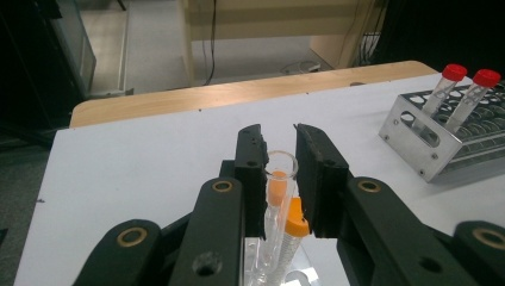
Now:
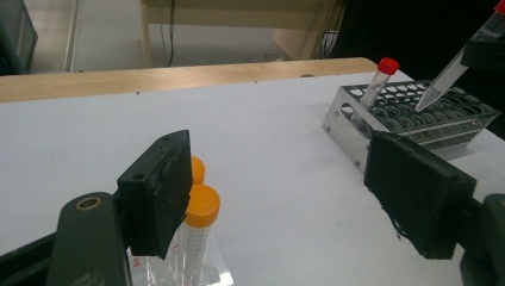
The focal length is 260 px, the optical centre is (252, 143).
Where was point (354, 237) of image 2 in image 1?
hidden
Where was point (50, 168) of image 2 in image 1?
[136, 181]
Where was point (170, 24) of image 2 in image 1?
[212, 40]
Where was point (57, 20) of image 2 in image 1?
[111, 45]
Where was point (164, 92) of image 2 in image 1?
[223, 108]
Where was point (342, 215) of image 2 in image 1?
hidden
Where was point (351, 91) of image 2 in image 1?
[411, 98]
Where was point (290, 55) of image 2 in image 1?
[327, 61]
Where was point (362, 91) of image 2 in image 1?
[423, 98]
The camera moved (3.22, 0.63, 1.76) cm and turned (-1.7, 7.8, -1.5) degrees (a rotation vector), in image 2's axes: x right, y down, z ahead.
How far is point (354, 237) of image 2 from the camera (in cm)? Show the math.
Same point in image 1: hidden, so can't triangulate
Depth by eye ≈ 27.6 cm
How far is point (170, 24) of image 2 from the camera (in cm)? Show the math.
Same point in image 1: (212, 40)
Lens distortion: small
Corrected for the turn = (212, 40) rotated by (1.7, -7.8, 1.5) degrees = (177, 26)
Shift in x = 177 - 170 = 7 px, too small to triangulate
Depth by eye ≈ 139.4 cm
